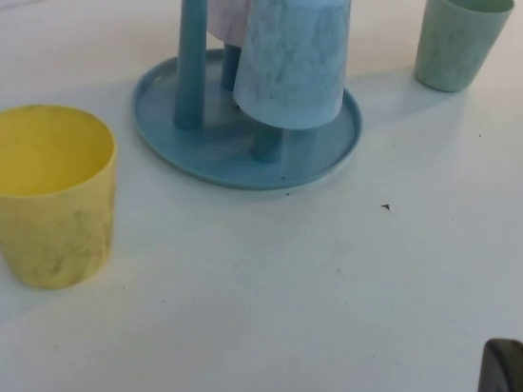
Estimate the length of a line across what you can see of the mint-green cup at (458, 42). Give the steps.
Actual span ≈ 6.5 cm
Endpoints: (420, 35), (490, 48)
Span in pixels = √((490 − 420)² + (48 − 35)²) = 71 px
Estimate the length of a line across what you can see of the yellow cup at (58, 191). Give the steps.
Actual span ≈ 10.3 cm
Endpoints: (58, 106), (58, 287)
Span in pixels = 287 − 106 = 181 px
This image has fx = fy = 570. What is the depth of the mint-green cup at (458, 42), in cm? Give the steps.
Distance from the camera = focal length × actual span ÷ span in pixels = 570 × 6.5 ÷ 71 = 52.2 cm
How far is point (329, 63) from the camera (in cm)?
36.2
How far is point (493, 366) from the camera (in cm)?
10.3
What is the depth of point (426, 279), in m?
0.389
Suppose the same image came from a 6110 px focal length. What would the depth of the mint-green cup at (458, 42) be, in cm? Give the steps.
Distance from the camera = focal length × actual span ÷ span in pixels = 6110 × 6.5 ÷ 71 = 559.4 cm
